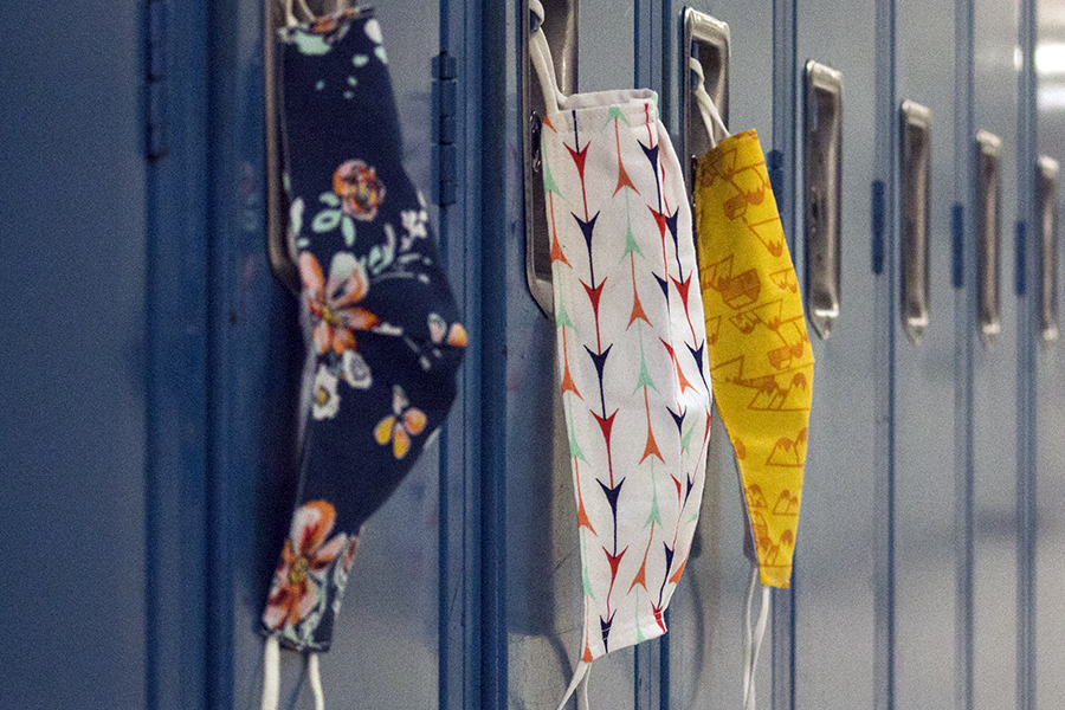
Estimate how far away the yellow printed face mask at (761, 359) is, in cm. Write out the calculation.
Opposite edges: (735, 135), (787, 589)
Physical span ≈ 21.6 cm
Span in the image = sqrt((787 - 735)^2 + (589 - 135)^2) = 457 px
Focal length ≈ 3210 px
Distance = focal length * physical span / span in the image = 3210 * 21.6 / 457 = 151.7 cm
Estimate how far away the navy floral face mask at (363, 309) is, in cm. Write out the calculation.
Opposite edges: (337, 13), (319, 707)
Physical span ≈ 28.9 cm
Span in the image = sqrt((337 - 319)^2 + (707 - 13)^2) = 694 px
Distance = focal length * physical span / span in the image = 3210 * 28.9 / 694 = 133.7 cm
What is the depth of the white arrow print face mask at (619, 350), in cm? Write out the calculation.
Opposite edges: (540, 0), (571, 696)
Physical span ≈ 31.2 cm
Span in the image = sqrt((571 - 540)^2 + (696 - 0)^2) = 697 px
Distance = focal length * physical span / span in the image = 3210 * 31.2 / 697 = 143.7 cm
